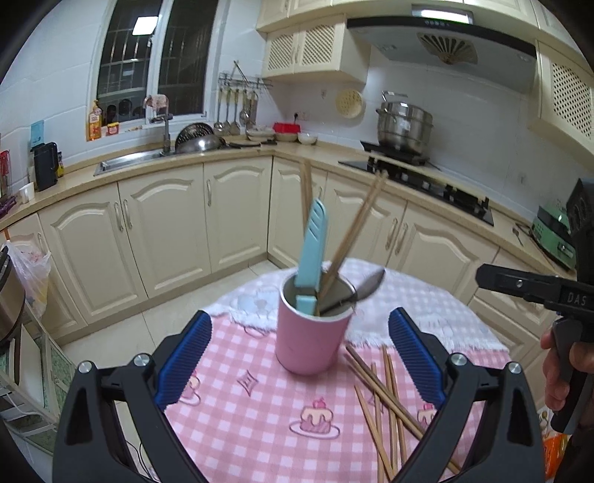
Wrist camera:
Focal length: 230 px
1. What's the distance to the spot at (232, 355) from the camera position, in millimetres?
I'd say 262 mm.
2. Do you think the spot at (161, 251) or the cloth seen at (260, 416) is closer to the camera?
The cloth seen at (260, 416) is closer to the camera.
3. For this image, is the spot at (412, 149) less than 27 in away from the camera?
No.
